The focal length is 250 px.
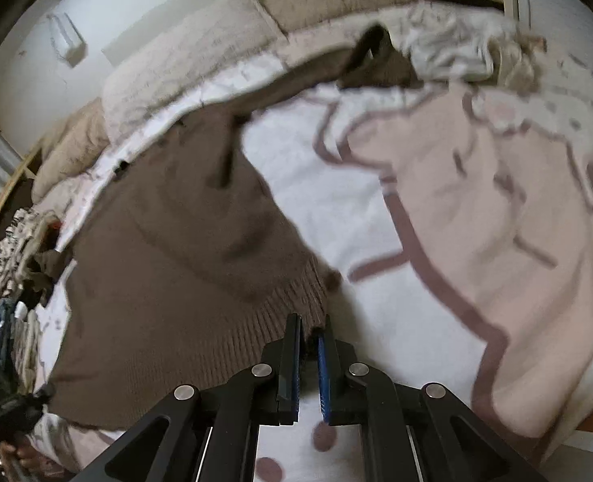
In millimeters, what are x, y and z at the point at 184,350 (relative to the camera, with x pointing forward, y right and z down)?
(155, -83, 78)

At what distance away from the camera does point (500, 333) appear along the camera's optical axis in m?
0.088

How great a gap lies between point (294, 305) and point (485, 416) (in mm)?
124

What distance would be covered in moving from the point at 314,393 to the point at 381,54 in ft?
1.268

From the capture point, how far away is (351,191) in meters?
0.188

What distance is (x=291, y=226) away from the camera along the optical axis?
0.189 m

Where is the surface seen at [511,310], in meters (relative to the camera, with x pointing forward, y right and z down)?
(0.091, 0.114, 0.035)

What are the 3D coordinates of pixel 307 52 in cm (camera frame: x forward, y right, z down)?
(42.6, 1.8, -41.4)

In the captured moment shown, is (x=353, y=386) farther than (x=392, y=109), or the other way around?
(x=392, y=109)

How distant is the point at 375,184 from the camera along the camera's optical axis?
0.598ft

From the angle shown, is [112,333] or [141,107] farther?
[141,107]

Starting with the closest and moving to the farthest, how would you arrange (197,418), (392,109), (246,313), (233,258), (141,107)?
1. (197,418)
2. (246,313)
3. (233,258)
4. (392,109)
5. (141,107)

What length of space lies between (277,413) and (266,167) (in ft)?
0.737

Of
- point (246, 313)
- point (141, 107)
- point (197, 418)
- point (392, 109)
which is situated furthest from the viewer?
point (141, 107)

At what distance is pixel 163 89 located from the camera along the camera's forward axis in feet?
1.916

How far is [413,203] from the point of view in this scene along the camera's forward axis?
0.159 metres

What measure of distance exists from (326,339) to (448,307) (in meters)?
0.071

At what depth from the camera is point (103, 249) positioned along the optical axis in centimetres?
29.1

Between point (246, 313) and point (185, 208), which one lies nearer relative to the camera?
point (246, 313)

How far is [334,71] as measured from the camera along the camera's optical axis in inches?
11.36

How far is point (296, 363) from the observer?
81 millimetres

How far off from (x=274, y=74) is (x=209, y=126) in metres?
0.187

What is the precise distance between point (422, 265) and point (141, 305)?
0.774ft
